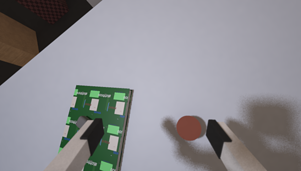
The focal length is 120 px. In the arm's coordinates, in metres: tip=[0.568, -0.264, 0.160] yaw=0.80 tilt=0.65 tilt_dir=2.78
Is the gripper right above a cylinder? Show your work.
Cylinder: pixel (188, 128)
Where the gripper would land if lowered vertically: (172, 122)
Offset right in the picture ≈ 0.025 m
Offset up in the picture ≈ -0.005 m
Picture right, in the arm's axes = (cos(yaw), sin(yaw)) = (cos(0.80), sin(0.80)) = (0.697, 0.717)
Picture up, in the arm's axes = (-sin(yaw), cos(yaw)) = (-0.717, 0.697)
Move = offset right × picture right + offset up × picture up = 0.025 × (0.697, 0.717) + (-0.005) × (-0.717, 0.697) = (0.021, 0.014) m
New position = tip + move = (0.568, -0.264) + (0.021, 0.014) = (0.589, -0.250) m
Distance to move = √(0.021² + 0.014²) = 0.025 m
Lined up (within 0.02 m)? 0.025 ≥ 0.02, so no
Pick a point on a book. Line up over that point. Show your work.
Book: pixel (113, 122)
Where the gripper would land if lowered vertically: (172, 122)
Offset right in the picture ≈ -0.099 m
Offset up in the picture ≈ 0.000 m
Picture right, in the arm's axes = (cos(yaw), sin(yaw)) = (cos(0.80), sin(0.80)) = (0.697, 0.717)
Picture up, in the arm's axes = (-sin(yaw), cos(yaw)) = (-0.717, 0.697)
Move = offset right × picture right + offset up × picture up = -0.099 × (0.697, 0.717) + 0.000 × (-0.717, 0.697) = (-0.069, -0.071) m
New position = tip + move = (0.568, -0.264) + (-0.069, -0.071) = (0.499, -0.335) m
Distance to move = √((-0.069)² + (-0.071)²) = 0.099 m
Lined up before the move (within 0.02 m)? 0.099 ≥ 0.02, so no
